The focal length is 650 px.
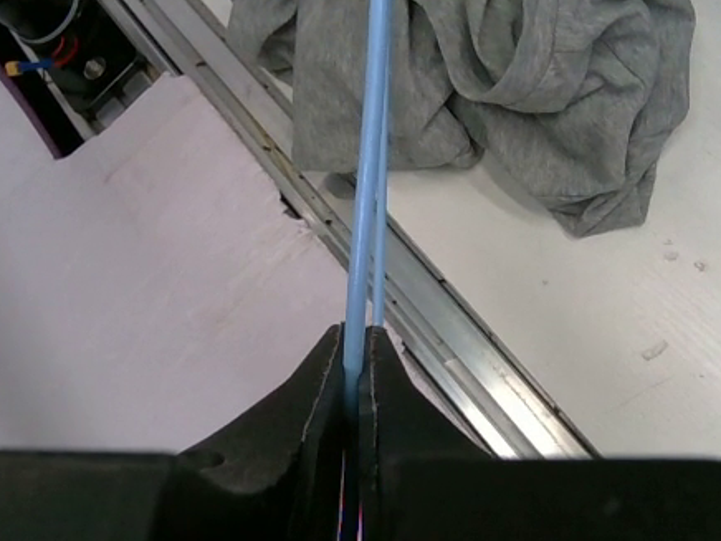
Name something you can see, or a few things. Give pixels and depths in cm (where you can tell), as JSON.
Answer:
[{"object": "metal rail", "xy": [452, 336], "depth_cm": 37.7}, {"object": "wire", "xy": [372, 105]}, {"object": "t-shirt", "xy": [518, 5], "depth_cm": 33.0}]

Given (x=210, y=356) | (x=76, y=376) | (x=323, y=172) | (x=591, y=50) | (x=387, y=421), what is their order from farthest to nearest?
(x=76, y=376) > (x=210, y=356) > (x=323, y=172) > (x=591, y=50) > (x=387, y=421)

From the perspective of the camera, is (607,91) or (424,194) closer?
(607,91)

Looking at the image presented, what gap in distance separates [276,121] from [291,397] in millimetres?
379

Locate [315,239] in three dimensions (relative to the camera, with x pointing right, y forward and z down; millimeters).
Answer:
(-29, 419, -20)

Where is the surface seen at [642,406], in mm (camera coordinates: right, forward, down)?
(148, 333, 71)

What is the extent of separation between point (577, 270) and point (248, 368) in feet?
0.69

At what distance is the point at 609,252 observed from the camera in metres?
0.36

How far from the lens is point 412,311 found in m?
0.39

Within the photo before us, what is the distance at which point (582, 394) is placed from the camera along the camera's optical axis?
0.34 m

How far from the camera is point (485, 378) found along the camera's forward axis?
365 mm

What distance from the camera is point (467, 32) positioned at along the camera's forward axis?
33.8 centimetres

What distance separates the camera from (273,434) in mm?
82

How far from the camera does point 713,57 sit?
14.21 inches

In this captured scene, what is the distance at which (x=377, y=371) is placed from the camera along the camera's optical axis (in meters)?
0.11

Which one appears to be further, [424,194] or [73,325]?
[73,325]

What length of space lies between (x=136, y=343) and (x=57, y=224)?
0.414ft

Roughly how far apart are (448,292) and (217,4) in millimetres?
293
